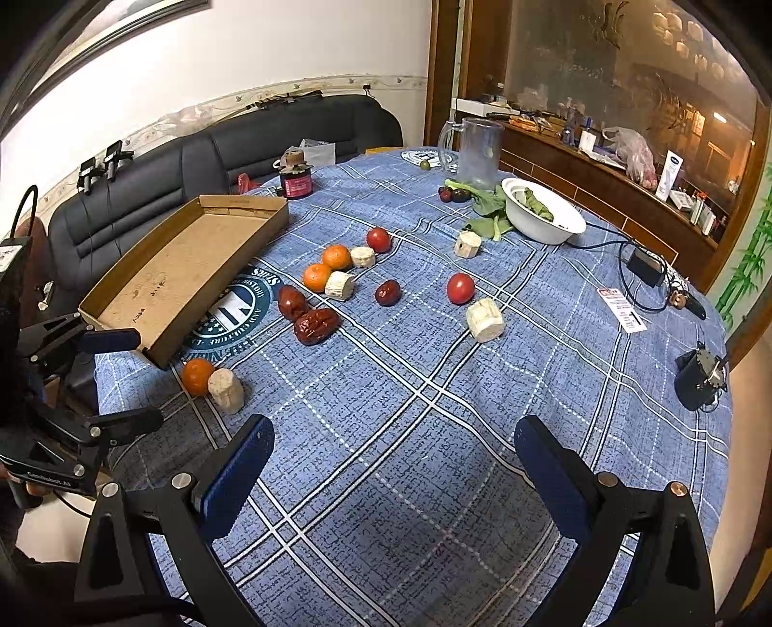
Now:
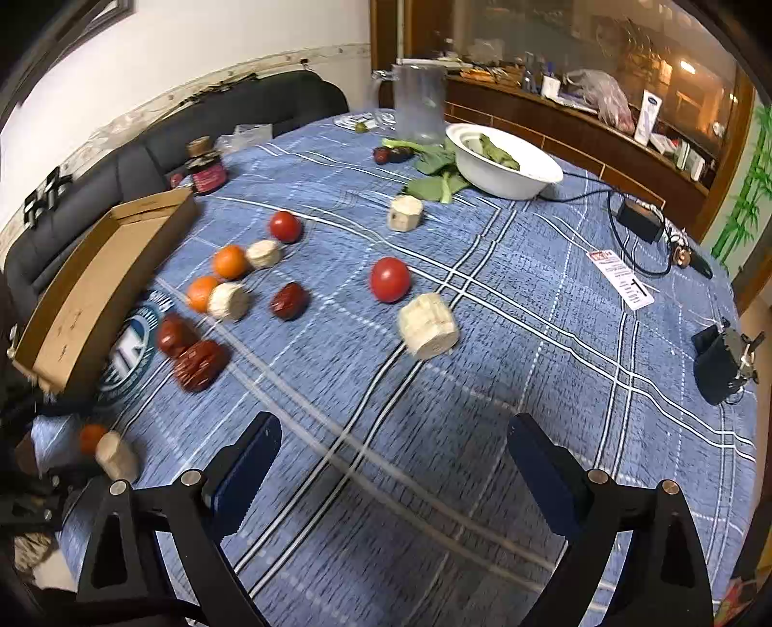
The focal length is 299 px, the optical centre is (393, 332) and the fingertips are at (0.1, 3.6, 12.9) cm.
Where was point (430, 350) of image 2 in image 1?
[486, 335]
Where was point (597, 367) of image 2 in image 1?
[595, 365]
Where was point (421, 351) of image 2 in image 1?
[480, 335]
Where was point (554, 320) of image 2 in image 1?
[567, 331]
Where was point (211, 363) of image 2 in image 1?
[328, 325]
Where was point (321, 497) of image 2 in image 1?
[411, 419]
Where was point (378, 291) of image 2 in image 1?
[451, 294]
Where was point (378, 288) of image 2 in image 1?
[452, 293]
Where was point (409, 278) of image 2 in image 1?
[473, 289]
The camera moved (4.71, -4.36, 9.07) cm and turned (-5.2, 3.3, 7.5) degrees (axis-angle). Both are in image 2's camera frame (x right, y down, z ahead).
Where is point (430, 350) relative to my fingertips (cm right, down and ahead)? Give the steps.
Match in image 1: (486, 335)
Lens distortion: small
Without the rotation = (486, 335) rotated by (5.2, -3.3, -7.5) degrees = (466, 297)
Disparity in y = 297 − 350 = -53 px
Pixels from centre = 297 − 332 = -35 px
Depth = (focal length × move down − pixels from centre × move ahead) ÷ disparity = (299 × (-4.36) − (-35) × 9.07) ÷ (-53) = (-1303.64 − (-317.45)) ÷ (-53) = -986.19 ÷ (-53) = 18.6 cm
Right of the camera = (x − centre x) × depth ÷ focal length = (430 − 393) × 18.6 ÷ 299 = 2.3 cm
Down from the camera = (y − centre y) × depth ÷ focal length = (350 − 332) × 18.6 ÷ 299 = 1.1 cm
Offset = (right, down, depth) − fingertips = (2.3, 1.1, 18.6) − (0.1, 3.6, 12.9) = (2.2, -2.5, 5.7) cm
Between the fingers? no
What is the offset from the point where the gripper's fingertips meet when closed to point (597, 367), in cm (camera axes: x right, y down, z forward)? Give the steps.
Match in image 1: (595, 365)
Lens distortion: too large to triangulate
Depth by eye ≈ 18.4 cm
Right of the camera ≈ 15.3 cm
Down from the camera ≈ 2.6 cm
Offset = (right, down, depth) − fingertips = (15.3, 2.6, 18.4) − (0.1, 3.6, 12.9) = (15.2, -1.0, 5.5) cm
Between the fingers? no
